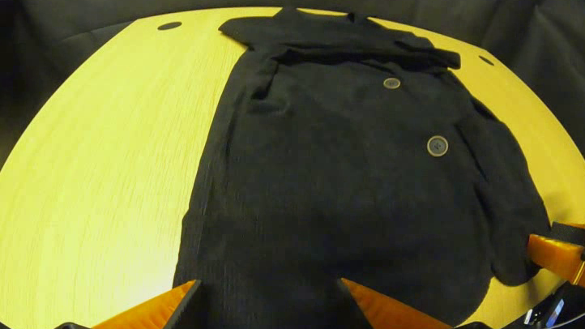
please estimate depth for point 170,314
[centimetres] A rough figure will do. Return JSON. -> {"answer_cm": 9}
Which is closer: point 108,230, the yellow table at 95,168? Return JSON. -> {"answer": "point 108,230"}
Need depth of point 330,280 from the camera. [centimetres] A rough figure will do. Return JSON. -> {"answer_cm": 14}
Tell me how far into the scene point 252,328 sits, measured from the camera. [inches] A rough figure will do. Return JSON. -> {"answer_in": 4}
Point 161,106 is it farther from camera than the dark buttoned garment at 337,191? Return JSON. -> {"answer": true}
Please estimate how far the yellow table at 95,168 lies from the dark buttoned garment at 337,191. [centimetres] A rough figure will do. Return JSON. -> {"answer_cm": 20}
